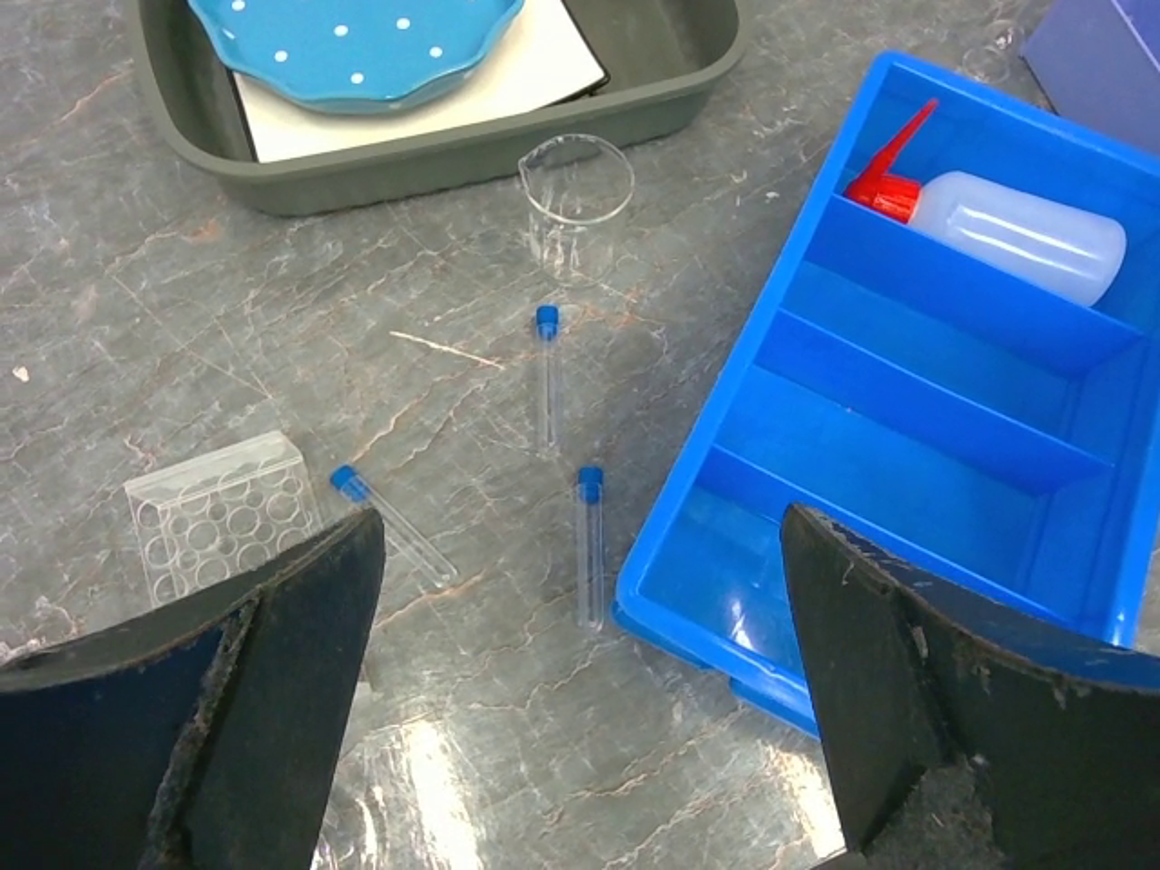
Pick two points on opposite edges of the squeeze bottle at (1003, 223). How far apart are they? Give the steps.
True span ≈ 14.3 cm
Endpoints: (887, 145), (1103, 291)
Span in pixels = √((1103 - 887)² + (291 - 145)²) = 261 px
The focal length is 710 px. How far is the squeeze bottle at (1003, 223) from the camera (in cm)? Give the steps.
Depth = focal length × true span / span in pixels = 710 × 14.3 / 261 = 38.9 cm
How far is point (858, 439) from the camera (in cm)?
39.5
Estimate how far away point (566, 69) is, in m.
0.430
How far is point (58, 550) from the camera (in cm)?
35.5
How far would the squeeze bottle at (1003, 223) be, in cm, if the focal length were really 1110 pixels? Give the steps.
Depth = focal length × true span / span in pixels = 1110 × 14.3 / 261 = 60.8 cm
